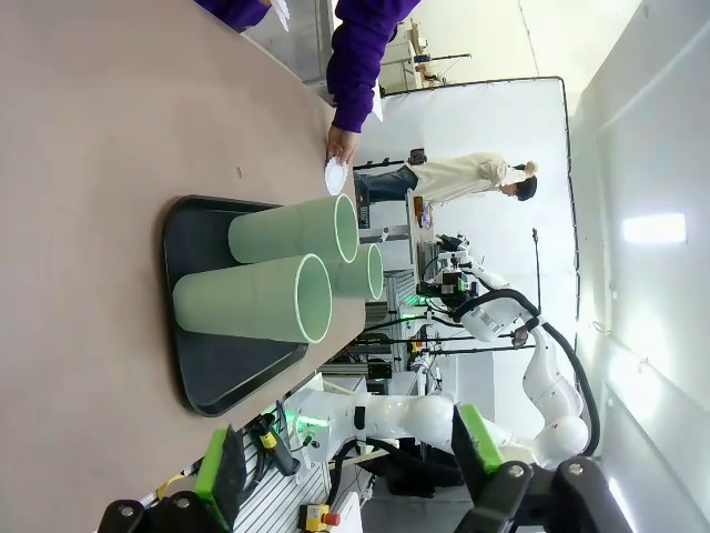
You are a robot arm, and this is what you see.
**If you measured straight from point (582, 160) to point (541, 101) with a ruler, what would you get? A rough figure will do.**
0.8 m.

**depth from camera for the cups located at (276, 298)
A rough figure will do.**
0.4 m.

**how far away is point (222, 81) from the camera in this shot
A rough figure will do.**
0.5 m.

**How far is point (546, 106) from where the picture was taken? A rough figure will do.**
3.0 m.

**So how far away from us is point (541, 101) in this picture? A rough figure will do.**
3.0 m.

**Which sits in front relative to the camera, point (499, 93) or point (92, 144)?**
Point (92, 144).

**Please tell me the depth of point (582, 160) as seen from the camera. A rough figure will do.**
3.4 m.

